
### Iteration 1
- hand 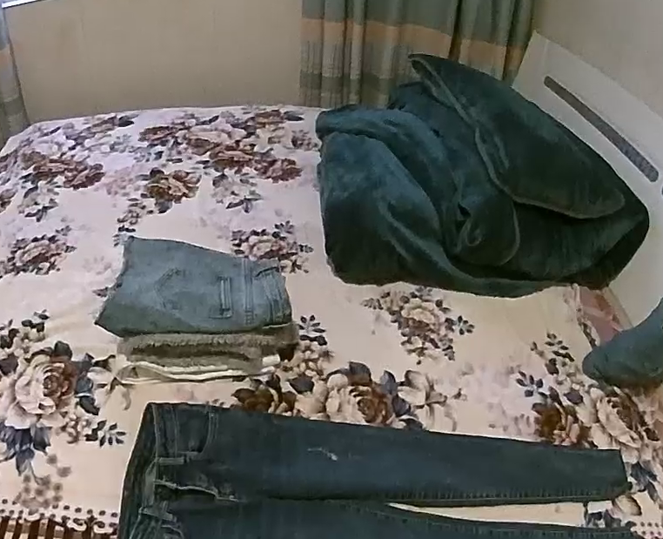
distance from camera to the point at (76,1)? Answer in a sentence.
The point at (76,1) sits about 165 cm away.

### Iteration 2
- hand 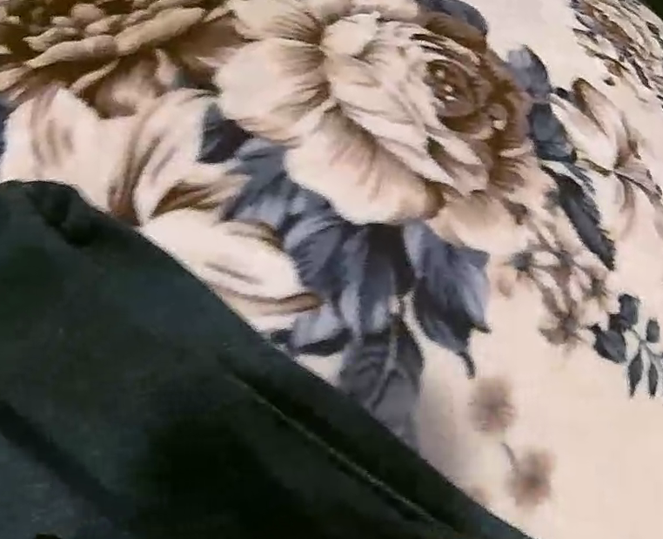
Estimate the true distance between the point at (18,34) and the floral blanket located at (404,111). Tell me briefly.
Estimated: 20 cm.
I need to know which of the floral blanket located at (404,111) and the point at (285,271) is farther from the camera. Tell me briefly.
Looks like the floral blanket located at (404,111).
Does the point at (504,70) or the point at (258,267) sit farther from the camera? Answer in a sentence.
I'd go with the point at (504,70).

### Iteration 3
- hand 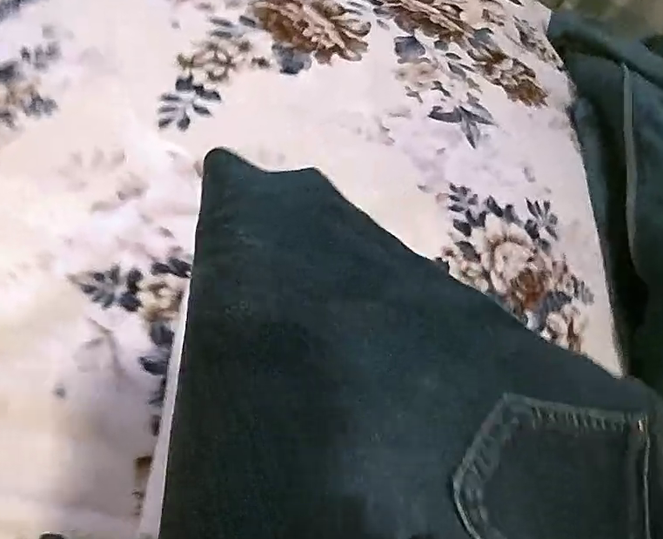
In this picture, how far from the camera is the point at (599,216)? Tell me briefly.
57 cm or so.

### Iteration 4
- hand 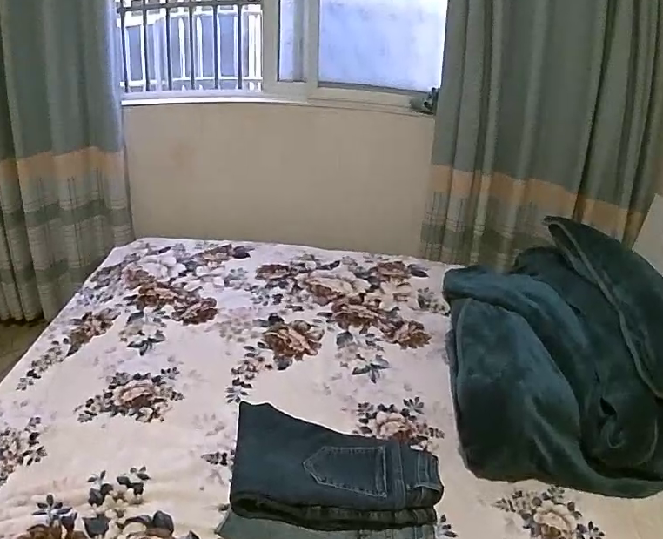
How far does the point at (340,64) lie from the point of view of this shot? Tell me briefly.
195 cm or so.
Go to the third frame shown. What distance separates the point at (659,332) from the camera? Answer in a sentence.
The depth is 46 cm.
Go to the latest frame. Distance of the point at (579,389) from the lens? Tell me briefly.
Roughly 95 cm from the viewpoint.
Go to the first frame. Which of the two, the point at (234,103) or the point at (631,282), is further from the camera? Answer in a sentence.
The point at (234,103) is the more distant one.
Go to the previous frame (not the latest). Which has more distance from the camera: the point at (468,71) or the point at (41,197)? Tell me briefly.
Looks like the point at (468,71).
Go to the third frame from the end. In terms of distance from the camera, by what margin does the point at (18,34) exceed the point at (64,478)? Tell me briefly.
About 9 cm.
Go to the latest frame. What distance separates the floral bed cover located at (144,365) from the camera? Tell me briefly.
109 cm.
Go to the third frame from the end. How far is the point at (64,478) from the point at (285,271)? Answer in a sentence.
I'd say 11 cm.
